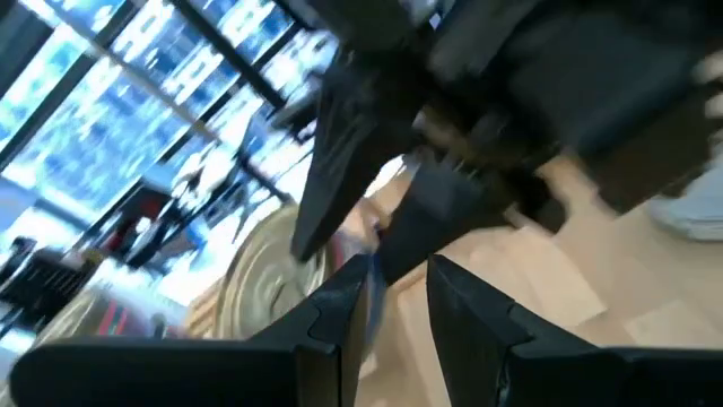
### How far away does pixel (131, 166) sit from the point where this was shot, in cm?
306.1

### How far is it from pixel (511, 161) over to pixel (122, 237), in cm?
256.4

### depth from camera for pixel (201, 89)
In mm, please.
2870

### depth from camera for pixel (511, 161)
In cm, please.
16.2

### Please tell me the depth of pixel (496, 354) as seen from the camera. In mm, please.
63

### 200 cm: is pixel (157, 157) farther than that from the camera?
Yes

